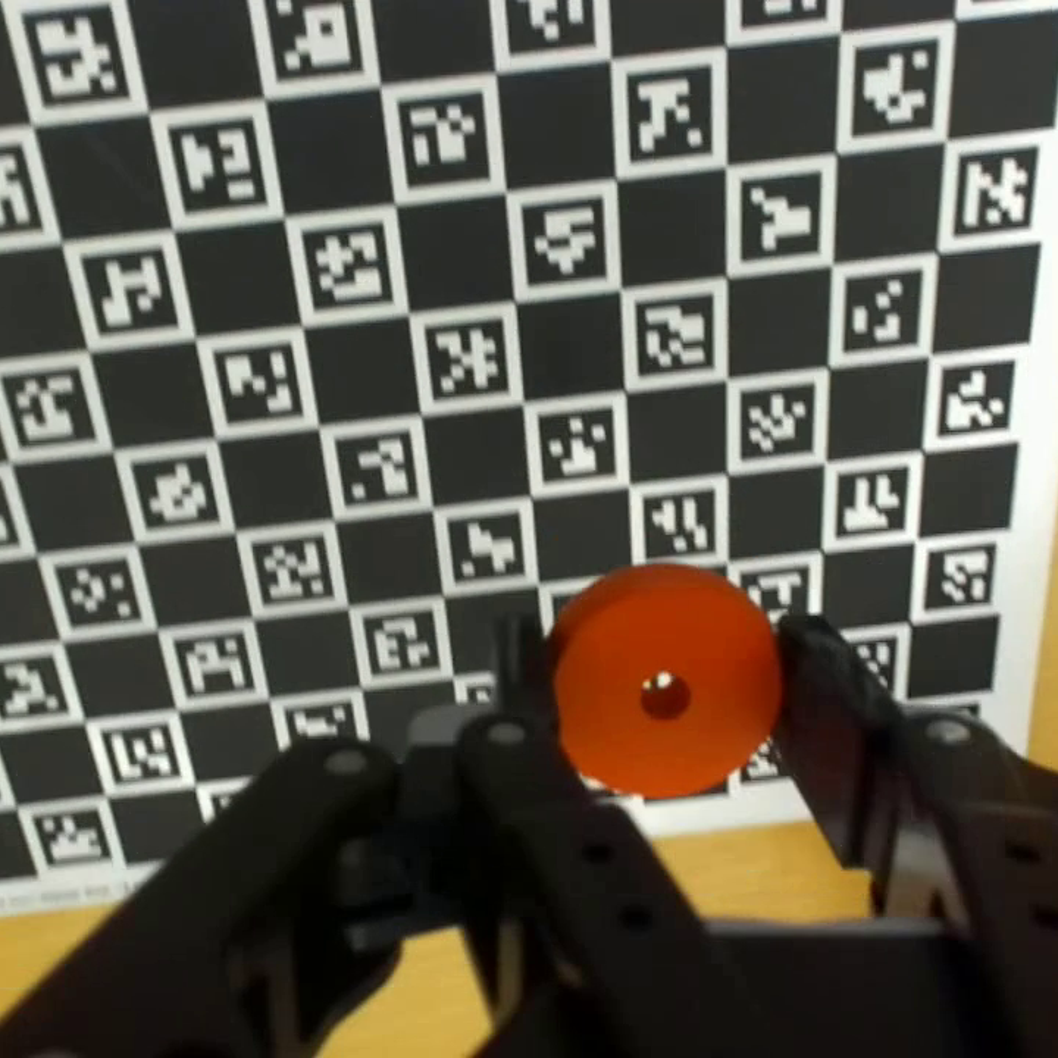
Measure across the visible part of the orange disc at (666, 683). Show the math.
Real span ≈ 3.7 cm
Edge pixels: (666, 566), (666, 795)
Apparent span = 795 - 566 = 229 px
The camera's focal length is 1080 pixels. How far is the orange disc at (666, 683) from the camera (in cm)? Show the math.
Distance = focal length * real span / apparent span = 1080 * 3.7 / 229 = 17.4 cm
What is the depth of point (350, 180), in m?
0.19
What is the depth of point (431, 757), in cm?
12.9
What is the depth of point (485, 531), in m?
0.22
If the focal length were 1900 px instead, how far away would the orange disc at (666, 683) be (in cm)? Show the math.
Distance = focal length * real span / apparent span = 1900 * 3.7 / 229 = 30.7 cm
